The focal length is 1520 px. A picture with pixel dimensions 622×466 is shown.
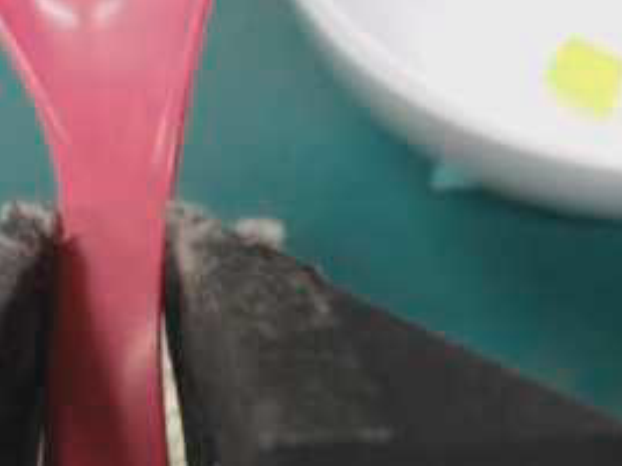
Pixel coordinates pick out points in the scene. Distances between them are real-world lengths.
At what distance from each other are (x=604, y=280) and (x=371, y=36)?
73 millimetres

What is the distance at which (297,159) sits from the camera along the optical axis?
352 mm

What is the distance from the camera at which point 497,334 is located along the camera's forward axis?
0.33m

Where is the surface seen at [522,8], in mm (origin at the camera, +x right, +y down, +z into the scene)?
(49, -53, 363)

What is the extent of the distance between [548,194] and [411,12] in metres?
0.07

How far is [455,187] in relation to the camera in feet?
1.15

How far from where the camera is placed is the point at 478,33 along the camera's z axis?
1.169 feet

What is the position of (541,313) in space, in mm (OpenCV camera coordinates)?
(49, 17, 332)

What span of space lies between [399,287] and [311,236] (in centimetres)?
2.3

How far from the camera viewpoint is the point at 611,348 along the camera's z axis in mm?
328

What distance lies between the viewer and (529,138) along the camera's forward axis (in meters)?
0.27

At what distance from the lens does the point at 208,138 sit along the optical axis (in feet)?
1.16

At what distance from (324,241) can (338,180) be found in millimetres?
17

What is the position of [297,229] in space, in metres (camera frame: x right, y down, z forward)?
(-0.003, -0.001, 0.341)

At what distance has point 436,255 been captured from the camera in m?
0.34

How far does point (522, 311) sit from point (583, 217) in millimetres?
29

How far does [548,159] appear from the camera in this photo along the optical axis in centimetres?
27.1
